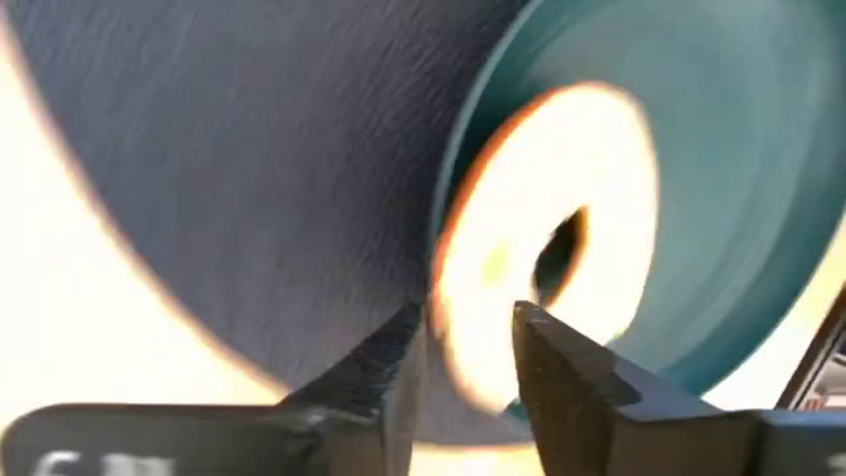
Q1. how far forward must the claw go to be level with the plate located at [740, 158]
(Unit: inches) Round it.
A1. 5 inches

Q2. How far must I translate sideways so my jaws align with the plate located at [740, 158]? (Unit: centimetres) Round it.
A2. Right: 15 centimetres

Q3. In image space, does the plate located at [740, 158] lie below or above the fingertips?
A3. Above

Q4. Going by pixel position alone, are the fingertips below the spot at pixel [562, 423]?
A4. No

